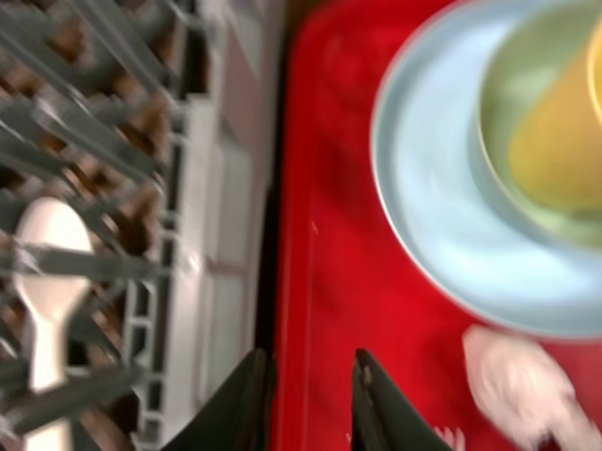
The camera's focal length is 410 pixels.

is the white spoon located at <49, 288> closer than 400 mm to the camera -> yes
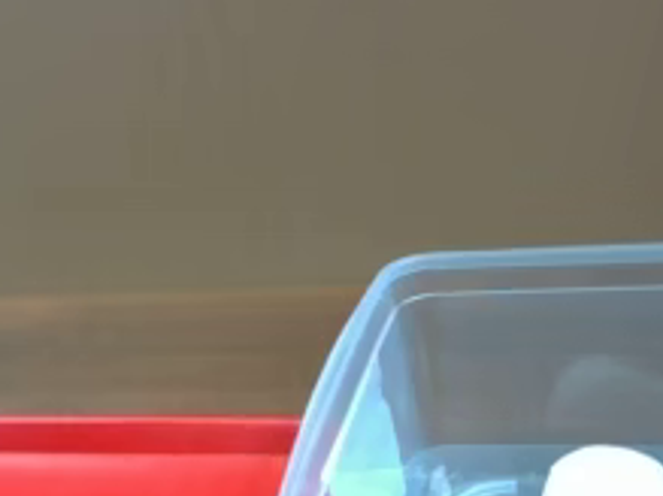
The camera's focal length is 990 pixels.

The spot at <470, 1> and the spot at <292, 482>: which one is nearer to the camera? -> the spot at <292, 482>
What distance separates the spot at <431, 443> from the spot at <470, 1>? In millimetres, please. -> 268 mm
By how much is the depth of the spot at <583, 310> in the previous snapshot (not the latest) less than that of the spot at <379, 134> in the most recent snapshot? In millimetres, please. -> 406 mm
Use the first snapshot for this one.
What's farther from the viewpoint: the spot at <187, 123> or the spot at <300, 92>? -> the spot at <300, 92>
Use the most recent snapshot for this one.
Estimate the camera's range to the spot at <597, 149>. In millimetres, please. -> 586 mm
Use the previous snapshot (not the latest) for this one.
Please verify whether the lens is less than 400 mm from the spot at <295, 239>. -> yes
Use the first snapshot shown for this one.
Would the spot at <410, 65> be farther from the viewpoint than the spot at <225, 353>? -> yes
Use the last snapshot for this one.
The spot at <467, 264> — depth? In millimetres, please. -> 393 mm
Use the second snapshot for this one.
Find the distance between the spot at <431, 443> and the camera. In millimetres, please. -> 431 mm
